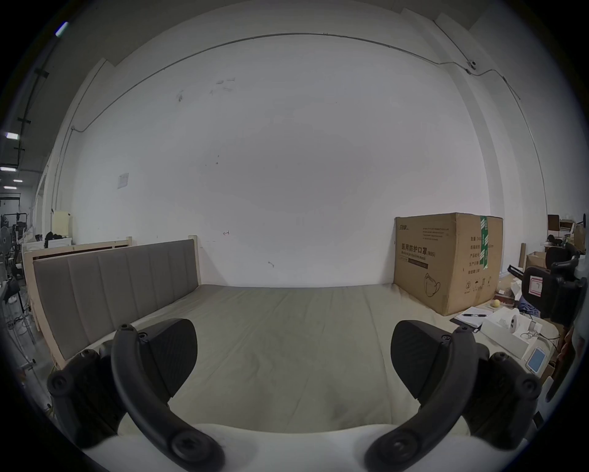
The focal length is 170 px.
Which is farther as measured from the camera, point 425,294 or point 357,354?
point 425,294

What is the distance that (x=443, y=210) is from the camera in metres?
1.127

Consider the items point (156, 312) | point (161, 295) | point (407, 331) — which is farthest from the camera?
point (161, 295)

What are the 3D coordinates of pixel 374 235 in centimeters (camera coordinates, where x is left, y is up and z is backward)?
(-57.6, 1.1, -117.8)

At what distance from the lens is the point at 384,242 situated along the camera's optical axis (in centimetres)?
117.7

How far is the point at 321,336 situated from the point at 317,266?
0.636 meters

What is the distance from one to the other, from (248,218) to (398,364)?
4.015 ft

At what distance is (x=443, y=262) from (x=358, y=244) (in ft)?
2.010

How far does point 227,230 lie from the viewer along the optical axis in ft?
3.987

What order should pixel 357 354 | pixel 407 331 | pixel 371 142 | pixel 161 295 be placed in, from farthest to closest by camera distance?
pixel 371 142
pixel 161 295
pixel 357 354
pixel 407 331

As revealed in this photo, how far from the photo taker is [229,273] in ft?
4.035

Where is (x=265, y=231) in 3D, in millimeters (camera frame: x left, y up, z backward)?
(204, 37, -1207)

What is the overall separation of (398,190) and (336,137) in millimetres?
615

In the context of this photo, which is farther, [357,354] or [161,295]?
[161,295]

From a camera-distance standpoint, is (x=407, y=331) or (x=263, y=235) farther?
(x=263, y=235)

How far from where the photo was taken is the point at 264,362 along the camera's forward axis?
45.1 centimetres

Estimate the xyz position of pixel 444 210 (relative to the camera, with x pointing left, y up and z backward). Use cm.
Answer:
(-129.0, 22.5, -112.6)

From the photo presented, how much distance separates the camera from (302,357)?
1.567ft

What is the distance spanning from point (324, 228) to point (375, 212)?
1.296 ft

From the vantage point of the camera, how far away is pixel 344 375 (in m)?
0.377

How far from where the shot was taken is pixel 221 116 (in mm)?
1167

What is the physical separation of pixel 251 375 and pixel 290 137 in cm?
137.7

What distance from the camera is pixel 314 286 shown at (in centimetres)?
121.2
